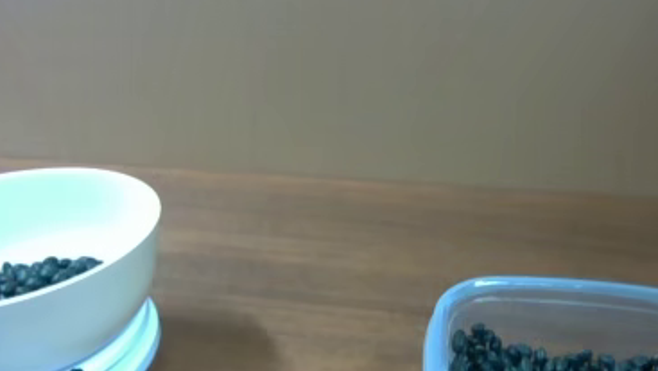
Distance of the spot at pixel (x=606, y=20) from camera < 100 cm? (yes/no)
yes
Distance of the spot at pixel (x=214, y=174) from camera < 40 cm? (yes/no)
no
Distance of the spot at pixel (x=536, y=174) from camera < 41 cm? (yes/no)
no
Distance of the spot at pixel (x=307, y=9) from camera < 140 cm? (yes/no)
yes
